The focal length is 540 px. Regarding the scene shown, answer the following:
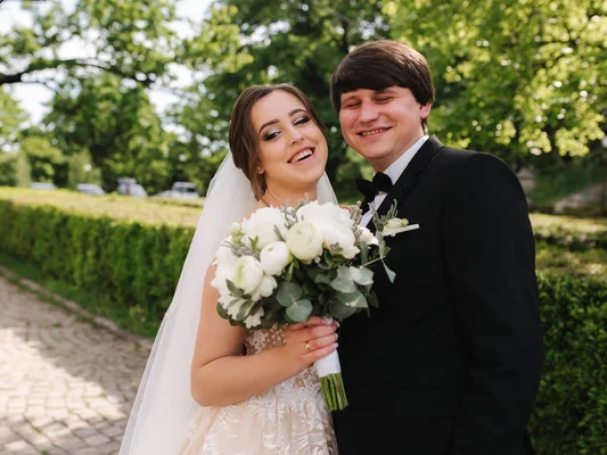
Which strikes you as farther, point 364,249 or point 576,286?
point 576,286

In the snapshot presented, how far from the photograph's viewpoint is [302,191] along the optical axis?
102 inches

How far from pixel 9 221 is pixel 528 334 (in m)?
15.7

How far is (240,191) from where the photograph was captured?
2.83 meters

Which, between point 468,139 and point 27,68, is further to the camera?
point 27,68

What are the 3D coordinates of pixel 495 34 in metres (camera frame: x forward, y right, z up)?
(6.00, 2.11, 2.12)

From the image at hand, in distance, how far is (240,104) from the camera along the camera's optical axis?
8.29 feet

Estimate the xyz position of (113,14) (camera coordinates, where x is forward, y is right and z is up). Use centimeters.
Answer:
(1815, -638, 716)

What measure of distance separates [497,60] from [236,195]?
4448mm

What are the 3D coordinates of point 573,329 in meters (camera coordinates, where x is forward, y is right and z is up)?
(3.92, 1.93, -0.73)

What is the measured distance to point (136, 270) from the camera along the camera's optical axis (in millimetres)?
8945

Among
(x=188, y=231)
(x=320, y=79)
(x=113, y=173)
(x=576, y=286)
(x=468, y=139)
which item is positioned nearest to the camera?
(x=576, y=286)

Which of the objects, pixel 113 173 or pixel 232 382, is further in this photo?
pixel 113 173

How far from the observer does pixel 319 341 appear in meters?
1.85

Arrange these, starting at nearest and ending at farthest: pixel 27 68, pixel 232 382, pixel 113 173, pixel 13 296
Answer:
pixel 232 382 → pixel 13 296 → pixel 27 68 → pixel 113 173

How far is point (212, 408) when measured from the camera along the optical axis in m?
2.39

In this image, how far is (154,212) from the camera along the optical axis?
1010 cm

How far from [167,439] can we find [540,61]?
554 centimetres

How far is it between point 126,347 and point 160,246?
155 centimetres

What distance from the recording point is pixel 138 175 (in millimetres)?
57612

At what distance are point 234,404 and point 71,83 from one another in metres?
21.6

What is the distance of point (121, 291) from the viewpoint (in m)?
9.52

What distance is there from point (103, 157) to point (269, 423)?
63786mm
